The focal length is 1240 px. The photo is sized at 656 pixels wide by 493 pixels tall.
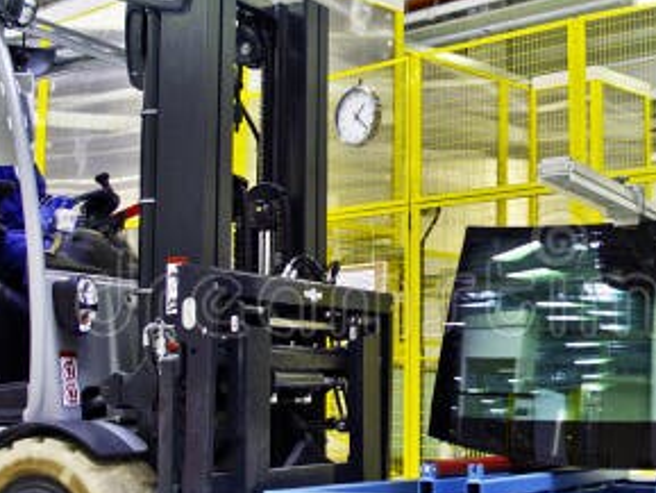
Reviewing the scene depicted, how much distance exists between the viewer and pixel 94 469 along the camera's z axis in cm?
394

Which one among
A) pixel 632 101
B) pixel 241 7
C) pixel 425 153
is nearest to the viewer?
pixel 241 7

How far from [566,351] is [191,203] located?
55.3 inches

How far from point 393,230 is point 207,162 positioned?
239 inches

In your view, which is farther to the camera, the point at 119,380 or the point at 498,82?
the point at 498,82

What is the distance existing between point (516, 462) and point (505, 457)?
41 millimetres

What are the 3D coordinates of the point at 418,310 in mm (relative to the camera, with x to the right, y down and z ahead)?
(727, 507, 9793)

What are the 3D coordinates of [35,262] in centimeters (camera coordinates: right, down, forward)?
(-99, 6, 430)

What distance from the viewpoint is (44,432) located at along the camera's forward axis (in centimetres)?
415

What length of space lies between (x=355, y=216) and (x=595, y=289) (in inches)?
251

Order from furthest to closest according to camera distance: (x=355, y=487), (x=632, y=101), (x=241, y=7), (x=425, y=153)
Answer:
1. (x=632, y=101)
2. (x=425, y=153)
3. (x=241, y=7)
4. (x=355, y=487)

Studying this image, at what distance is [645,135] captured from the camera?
10691mm

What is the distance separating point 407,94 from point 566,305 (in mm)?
6161

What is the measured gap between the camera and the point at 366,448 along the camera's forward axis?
4.68 metres

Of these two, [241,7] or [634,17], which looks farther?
[634,17]

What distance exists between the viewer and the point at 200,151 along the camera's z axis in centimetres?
440

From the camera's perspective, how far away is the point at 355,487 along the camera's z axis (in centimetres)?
396

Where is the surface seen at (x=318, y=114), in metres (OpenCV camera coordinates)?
(-0.03, -0.54, 5.08)

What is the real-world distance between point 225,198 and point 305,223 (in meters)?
0.62

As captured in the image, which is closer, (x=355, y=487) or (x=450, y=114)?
(x=355, y=487)

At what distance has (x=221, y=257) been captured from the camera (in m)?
4.43

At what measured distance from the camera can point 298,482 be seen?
4.37 meters

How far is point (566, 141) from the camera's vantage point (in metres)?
10.8
